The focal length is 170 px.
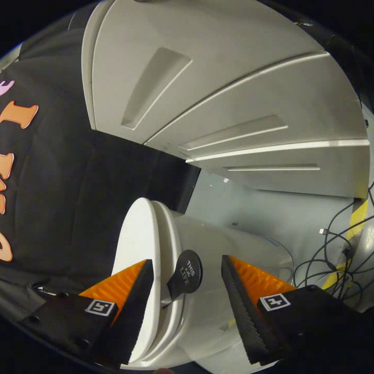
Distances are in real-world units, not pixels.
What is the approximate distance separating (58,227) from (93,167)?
0.489m

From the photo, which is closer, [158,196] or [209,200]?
[209,200]

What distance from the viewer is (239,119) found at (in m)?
0.183

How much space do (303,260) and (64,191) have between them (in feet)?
3.825

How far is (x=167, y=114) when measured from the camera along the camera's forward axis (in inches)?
8.75

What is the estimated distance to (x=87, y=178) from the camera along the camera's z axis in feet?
2.822

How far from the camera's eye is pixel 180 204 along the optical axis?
1.213 meters

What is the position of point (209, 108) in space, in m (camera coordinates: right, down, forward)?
(0.026, -0.106, 0.180)

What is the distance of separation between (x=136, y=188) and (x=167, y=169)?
253 mm

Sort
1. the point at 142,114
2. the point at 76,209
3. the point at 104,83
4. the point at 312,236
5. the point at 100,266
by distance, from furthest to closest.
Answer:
the point at 100,266 > the point at 76,209 > the point at 312,236 > the point at 142,114 > the point at 104,83

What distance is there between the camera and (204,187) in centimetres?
90.0

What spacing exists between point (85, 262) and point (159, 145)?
110.1 cm

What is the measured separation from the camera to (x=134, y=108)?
22.2cm

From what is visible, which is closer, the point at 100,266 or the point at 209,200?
the point at 209,200

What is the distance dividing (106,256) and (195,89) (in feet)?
4.000

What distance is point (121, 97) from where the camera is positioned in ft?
0.634

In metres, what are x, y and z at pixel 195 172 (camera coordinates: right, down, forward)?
(0.057, -0.121, 1.203)

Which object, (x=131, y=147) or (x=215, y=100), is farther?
(x=131, y=147)

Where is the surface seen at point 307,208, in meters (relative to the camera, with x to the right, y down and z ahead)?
(0.384, 0.074, 0.442)

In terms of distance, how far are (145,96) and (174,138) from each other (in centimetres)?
13.9

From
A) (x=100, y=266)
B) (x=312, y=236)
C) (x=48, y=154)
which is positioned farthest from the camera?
(x=100, y=266)

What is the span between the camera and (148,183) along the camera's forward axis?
3.469 feet

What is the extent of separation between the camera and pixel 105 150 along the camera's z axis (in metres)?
0.882
